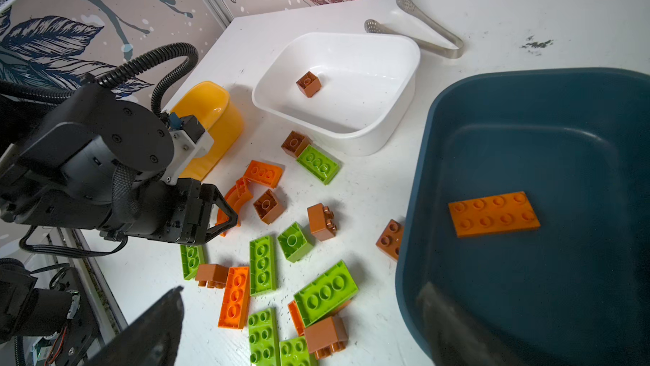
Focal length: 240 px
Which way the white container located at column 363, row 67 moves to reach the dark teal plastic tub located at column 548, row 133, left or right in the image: right.
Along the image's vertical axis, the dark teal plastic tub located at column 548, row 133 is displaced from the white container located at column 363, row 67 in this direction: down.
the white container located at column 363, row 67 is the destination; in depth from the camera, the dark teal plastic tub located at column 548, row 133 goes farther
